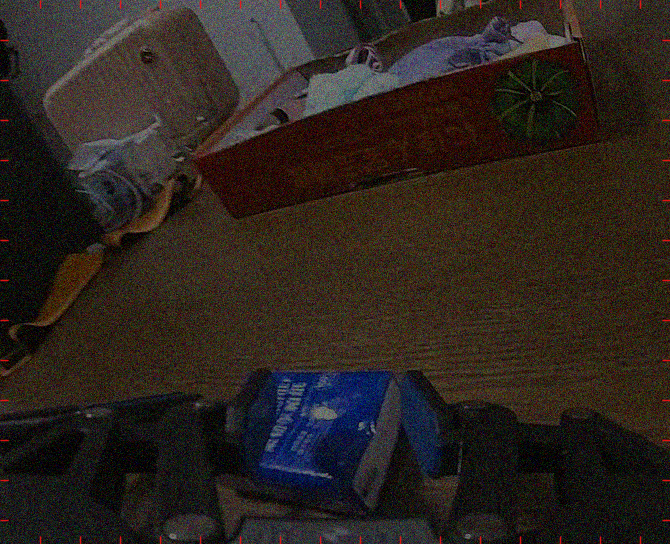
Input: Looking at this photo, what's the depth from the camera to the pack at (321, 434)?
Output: I'd estimate 14.6 centimeters.
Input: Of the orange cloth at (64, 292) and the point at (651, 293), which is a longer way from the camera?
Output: It's the orange cloth at (64, 292).
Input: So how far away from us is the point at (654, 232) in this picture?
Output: 20.6 centimeters.
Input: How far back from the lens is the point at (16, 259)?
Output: Its depth is about 50.6 centimeters.
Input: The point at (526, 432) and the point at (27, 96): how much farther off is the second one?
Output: The point at (27, 96) sits 351.1 centimeters further back.
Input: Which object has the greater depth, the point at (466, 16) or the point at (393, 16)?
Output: The point at (393, 16) is the farther one.
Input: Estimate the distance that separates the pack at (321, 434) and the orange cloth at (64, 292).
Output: Around 49.5 centimeters, point to point.
